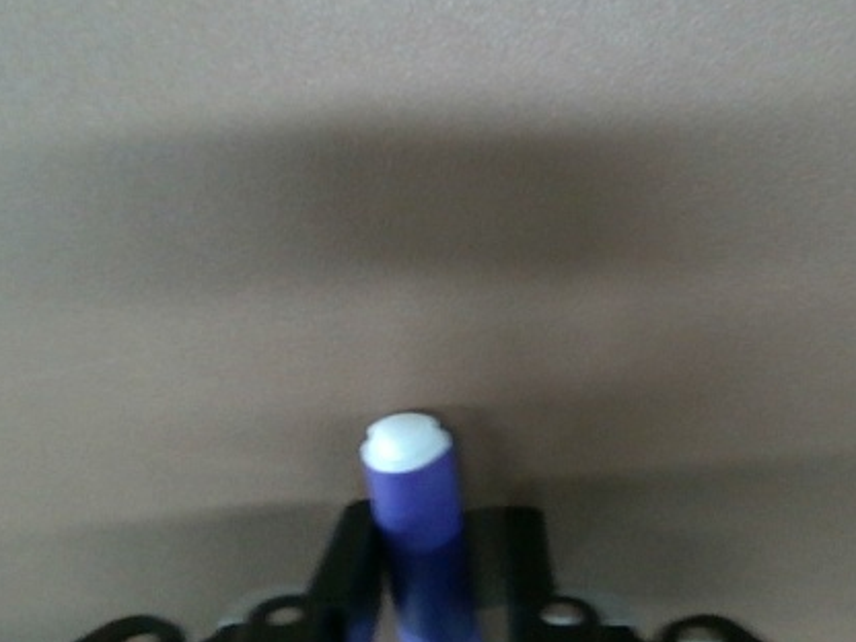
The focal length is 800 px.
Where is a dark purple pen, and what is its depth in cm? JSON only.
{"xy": [420, 544], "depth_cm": 13.5}
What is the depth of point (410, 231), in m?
0.133
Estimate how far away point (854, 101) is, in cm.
12.5
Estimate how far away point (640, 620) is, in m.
0.151
